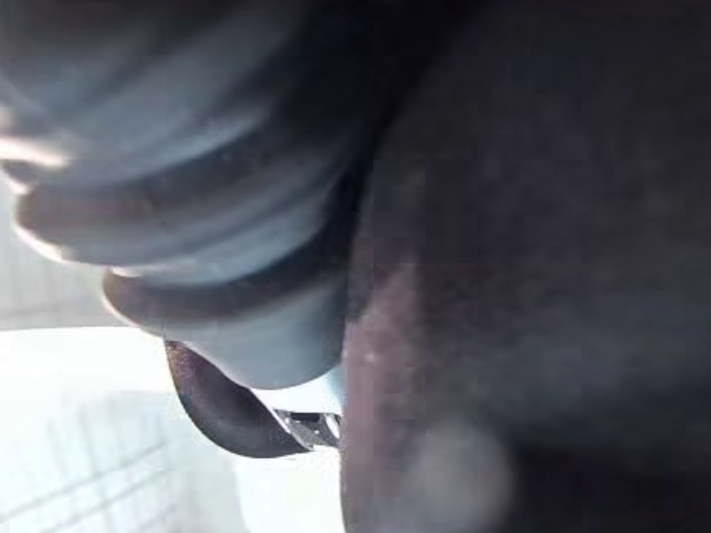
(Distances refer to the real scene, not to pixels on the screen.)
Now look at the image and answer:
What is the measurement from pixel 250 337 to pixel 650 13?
0.077 m

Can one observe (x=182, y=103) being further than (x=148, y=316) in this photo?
No

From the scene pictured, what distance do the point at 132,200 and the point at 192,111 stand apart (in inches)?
0.63

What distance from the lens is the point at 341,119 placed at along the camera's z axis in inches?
2.50

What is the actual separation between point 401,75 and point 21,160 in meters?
0.051

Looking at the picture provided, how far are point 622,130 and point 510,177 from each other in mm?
18

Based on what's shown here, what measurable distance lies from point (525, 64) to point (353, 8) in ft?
0.129

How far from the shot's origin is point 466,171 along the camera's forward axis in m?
0.089

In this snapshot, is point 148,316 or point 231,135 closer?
point 231,135

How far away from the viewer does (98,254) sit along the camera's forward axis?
0.067 metres

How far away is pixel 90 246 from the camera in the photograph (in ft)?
0.216

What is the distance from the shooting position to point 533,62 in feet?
0.269

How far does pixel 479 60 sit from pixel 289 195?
35 mm

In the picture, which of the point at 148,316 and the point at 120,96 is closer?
the point at 120,96

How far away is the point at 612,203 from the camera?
97 mm

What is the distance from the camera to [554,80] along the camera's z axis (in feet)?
0.264

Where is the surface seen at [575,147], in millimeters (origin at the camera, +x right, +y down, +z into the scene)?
(36, -20, 80)

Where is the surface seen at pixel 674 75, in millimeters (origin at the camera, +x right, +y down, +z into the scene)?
(49, -29, 74)

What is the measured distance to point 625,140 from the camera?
0.076m

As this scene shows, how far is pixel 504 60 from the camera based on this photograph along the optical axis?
0.277 ft

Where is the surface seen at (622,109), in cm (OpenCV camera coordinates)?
(4.2, -2.5, 7.6)
